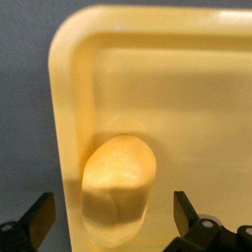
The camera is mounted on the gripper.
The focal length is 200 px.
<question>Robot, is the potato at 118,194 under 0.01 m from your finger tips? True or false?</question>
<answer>False.</answer>
